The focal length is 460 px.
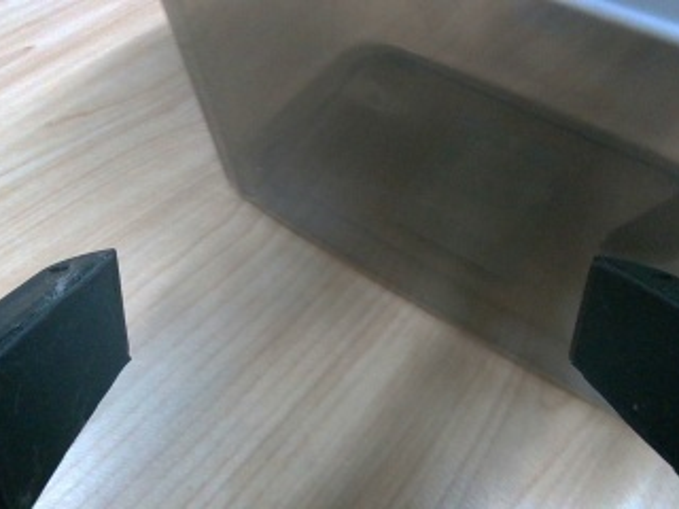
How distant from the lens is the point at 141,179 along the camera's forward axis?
187 millimetres

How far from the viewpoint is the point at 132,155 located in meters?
0.193

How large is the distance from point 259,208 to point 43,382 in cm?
12.5

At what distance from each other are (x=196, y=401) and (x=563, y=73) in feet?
0.425

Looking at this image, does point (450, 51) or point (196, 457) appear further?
point (196, 457)

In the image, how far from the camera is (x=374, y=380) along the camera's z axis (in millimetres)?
151

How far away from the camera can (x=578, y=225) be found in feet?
0.302

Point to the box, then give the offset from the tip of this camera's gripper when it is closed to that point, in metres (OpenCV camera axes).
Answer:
[450,181], offset (0.023, -0.024, -0.012)

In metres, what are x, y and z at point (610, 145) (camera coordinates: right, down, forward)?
(0.043, -0.018, 0.077)

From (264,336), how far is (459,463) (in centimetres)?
7.2

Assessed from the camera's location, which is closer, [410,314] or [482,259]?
[482,259]

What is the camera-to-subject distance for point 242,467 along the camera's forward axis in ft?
0.441

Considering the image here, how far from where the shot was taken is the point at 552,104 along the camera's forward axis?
7.8 centimetres

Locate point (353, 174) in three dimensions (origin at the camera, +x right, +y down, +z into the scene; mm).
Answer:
(4, -22, 127)

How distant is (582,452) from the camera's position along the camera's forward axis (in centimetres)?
14.5

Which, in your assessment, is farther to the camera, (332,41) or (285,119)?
(285,119)

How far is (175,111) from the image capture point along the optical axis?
8.20 inches
